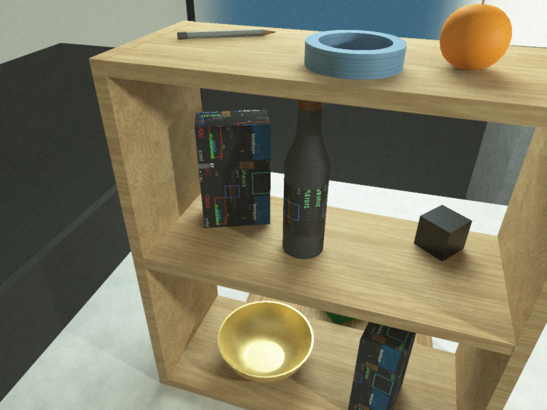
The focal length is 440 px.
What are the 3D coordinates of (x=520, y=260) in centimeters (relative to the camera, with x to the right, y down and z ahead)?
(30.2, 6.8, 53.9)

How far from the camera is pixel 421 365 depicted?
80.2cm

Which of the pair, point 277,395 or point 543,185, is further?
point 277,395

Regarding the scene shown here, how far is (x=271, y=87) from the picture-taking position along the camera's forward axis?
428mm

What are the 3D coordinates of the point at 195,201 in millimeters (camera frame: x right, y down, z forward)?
(-131, -5, 746)

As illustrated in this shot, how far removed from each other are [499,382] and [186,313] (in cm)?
50.8

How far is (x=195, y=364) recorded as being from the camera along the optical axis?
0.80 m

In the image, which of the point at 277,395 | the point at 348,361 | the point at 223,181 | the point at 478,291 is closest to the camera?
the point at 478,291

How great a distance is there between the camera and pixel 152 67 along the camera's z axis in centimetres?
45.7

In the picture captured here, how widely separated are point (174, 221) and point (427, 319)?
0.39 metres

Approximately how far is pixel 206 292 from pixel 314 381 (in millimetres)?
269

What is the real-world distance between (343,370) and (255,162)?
1.379 ft

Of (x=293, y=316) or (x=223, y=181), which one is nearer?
(x=223, y=181)

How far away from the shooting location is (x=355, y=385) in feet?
2.23

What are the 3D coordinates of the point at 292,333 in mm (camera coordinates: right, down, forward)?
(36, 244, 834)

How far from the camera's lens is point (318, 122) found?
530 mm

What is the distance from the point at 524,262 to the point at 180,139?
19.29 inches

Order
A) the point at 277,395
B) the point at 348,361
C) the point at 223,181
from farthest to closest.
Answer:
the point at 348,361
the point at 277,395
the point at 223,181

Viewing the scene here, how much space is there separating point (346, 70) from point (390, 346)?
389mm

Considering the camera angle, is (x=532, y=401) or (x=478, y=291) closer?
(x=478, y=291)

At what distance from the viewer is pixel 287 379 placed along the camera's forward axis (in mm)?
775

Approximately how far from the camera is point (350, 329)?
34.29 inches

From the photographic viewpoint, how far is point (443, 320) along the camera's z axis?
1.740ft
